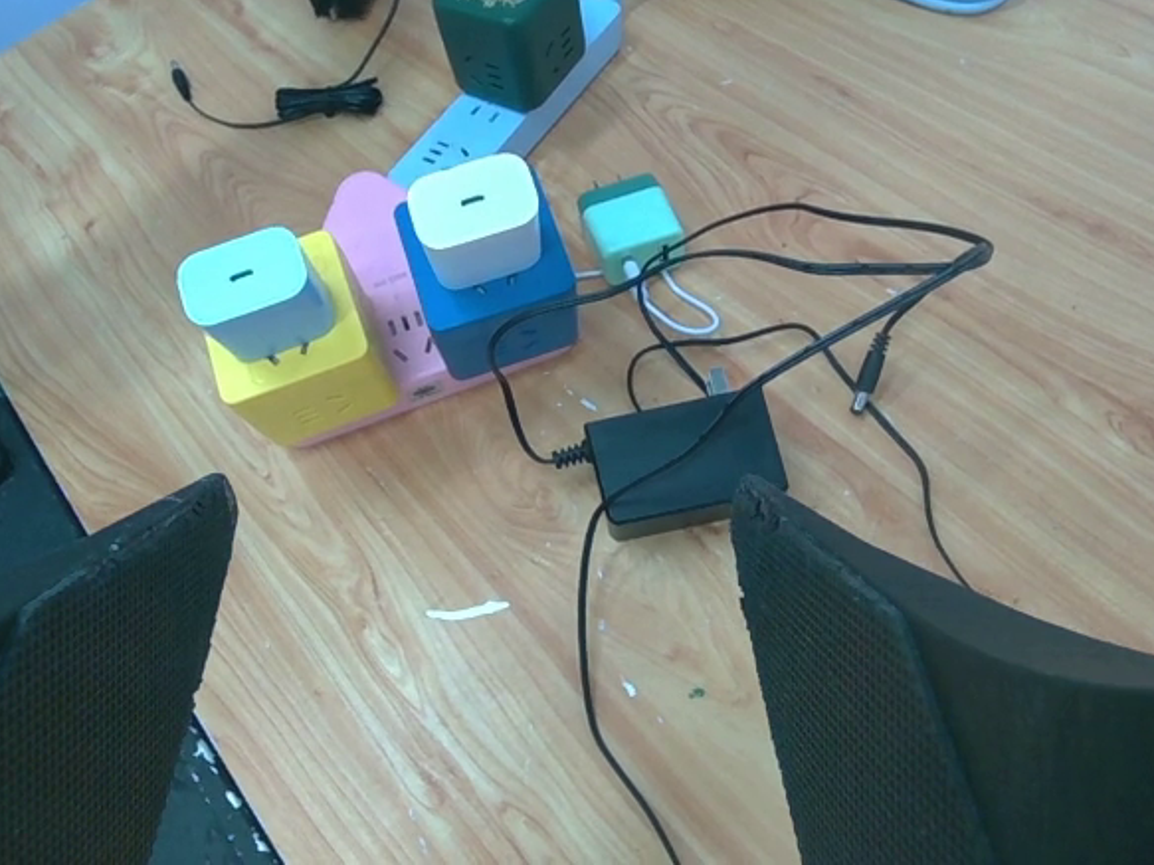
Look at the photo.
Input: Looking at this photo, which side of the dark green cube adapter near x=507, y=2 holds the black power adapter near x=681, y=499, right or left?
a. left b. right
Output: b
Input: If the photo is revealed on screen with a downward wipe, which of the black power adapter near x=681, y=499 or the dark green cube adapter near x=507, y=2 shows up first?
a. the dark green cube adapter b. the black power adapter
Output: a
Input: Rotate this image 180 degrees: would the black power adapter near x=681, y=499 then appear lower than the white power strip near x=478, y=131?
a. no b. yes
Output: a
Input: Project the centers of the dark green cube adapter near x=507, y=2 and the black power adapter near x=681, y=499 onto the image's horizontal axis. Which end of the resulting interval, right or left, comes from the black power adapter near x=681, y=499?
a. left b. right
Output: b
